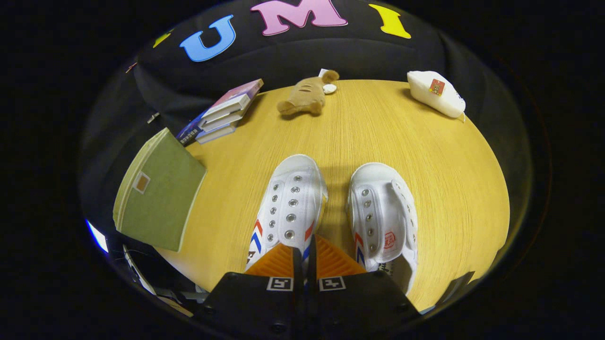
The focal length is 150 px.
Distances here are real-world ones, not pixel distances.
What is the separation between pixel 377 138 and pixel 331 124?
0.107m

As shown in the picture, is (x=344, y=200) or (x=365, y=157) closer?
(x=344, y=200)

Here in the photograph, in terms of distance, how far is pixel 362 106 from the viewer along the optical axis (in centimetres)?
33.6

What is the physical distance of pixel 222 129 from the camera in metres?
0.400

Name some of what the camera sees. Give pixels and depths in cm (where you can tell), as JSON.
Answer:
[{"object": "wooden table", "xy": [425, 156], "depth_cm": 21.2}, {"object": "white pouch", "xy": [437, 94]}, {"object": "olive-green fabric storage box", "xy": [158, 196]}, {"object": "brown plush toy", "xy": [305, 97], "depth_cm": 33.4}]

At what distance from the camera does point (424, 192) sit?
180mm

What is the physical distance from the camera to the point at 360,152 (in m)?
0.254

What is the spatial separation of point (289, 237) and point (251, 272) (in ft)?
0.180

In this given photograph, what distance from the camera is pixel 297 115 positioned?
0.374m

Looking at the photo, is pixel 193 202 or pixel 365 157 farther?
pixel 193 202

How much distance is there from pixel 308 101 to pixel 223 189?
0.302 metres

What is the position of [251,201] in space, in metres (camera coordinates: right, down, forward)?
(-0.095, 0.050, 0.255)

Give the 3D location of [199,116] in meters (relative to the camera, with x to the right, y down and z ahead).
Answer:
(-0.429, -0.273, 0.467)

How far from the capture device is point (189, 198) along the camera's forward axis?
288 millimetres

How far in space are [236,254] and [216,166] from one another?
24.9cm

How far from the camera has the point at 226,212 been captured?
10.08 inches

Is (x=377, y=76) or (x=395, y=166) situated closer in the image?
(x=395, y=166)

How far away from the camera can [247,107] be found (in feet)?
1.386
